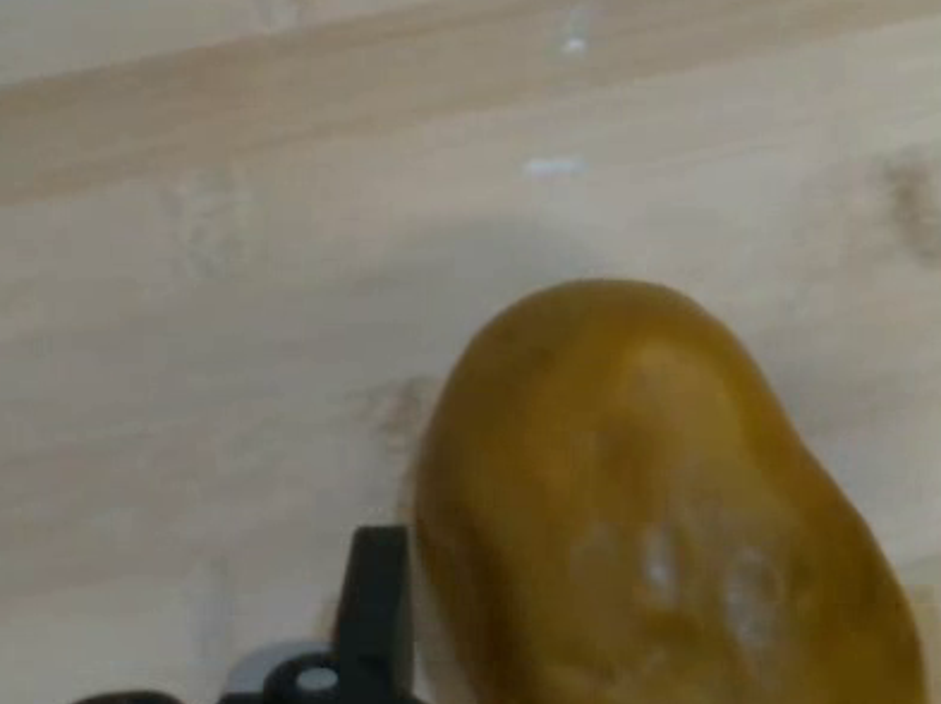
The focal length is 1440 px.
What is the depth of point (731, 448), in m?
0.201
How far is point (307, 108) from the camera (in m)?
0.277
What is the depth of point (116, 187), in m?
0.274
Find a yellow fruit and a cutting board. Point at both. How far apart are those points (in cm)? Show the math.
Yellow fruit: pixel (664, 592), depth: about 19.3 cm
Cutting board: pixel (89, 286), depth: about 26.8 cm
Difference in the image plane: about 10.4 cm
Depth difference = 26.8 - 19.3 = 7.5 cm
Straight-line distance = sqrt(difference in the image plane^2 + depth difference^2) = sqrt(10.4^2 + 7.5^2) = 12.8 cm
